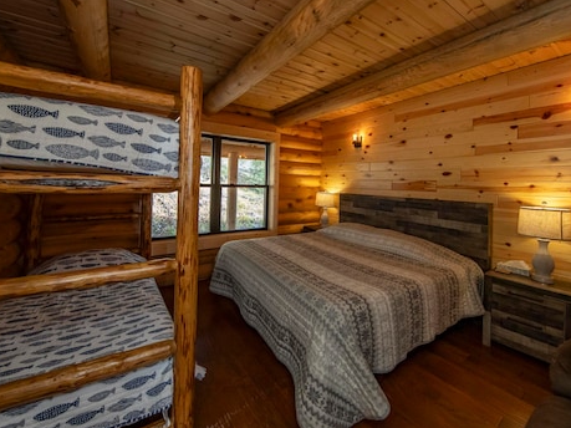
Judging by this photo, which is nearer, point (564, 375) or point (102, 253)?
point (564, 375)

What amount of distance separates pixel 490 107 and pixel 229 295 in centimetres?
330

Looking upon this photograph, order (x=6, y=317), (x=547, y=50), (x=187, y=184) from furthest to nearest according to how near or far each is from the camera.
(x=547, y=50), (x=6, y=317), (x=187, y=184)

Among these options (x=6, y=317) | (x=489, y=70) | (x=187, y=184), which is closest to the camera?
(x=187, y=184)

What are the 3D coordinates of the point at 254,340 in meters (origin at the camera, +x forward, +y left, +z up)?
(2.30, 0.27, -1.09)

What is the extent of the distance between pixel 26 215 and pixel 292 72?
2963 millimetres

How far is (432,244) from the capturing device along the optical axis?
274 cm

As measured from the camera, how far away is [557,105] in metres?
2.24

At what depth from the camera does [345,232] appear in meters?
3.34

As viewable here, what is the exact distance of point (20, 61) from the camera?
8.12ft

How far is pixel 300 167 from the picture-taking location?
4584 millimetres

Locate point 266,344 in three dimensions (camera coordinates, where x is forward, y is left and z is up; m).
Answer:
(2.19, 0.15, -1.07)

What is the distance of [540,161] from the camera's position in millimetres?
2336

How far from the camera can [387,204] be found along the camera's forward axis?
3.51 meters

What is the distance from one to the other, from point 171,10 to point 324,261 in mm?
2213

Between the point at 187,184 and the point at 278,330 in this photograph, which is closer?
the point at 187,184

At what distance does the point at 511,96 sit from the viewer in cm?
250

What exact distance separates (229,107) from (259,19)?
2.00 meters

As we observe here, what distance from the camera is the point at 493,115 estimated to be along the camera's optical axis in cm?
263

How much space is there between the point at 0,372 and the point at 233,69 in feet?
8.84

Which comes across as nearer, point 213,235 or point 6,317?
point 6,317

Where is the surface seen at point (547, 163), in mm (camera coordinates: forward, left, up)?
(2296, -2225, 424)

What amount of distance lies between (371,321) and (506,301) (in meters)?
1.37
